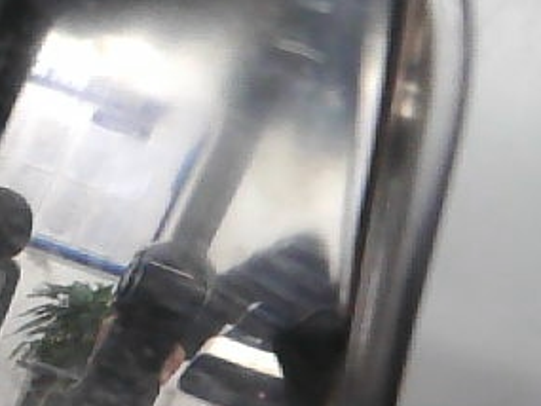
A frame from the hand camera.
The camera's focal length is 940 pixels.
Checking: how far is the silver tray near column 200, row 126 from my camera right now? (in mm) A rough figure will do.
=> about 174 mm
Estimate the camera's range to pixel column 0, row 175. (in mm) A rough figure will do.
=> about 189 mm
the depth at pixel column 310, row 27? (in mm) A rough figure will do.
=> about 166 mm
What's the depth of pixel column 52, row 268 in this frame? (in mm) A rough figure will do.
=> about 180 mm
